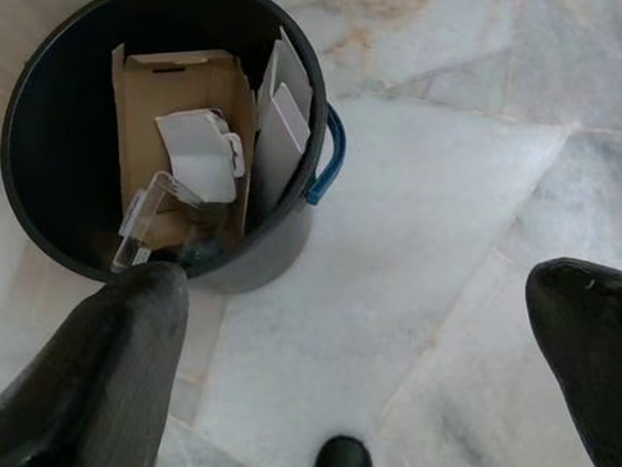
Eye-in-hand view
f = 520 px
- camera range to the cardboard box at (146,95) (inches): 21.2
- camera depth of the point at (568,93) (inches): 27.5
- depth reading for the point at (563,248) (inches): 25.5
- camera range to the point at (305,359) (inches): 25.2
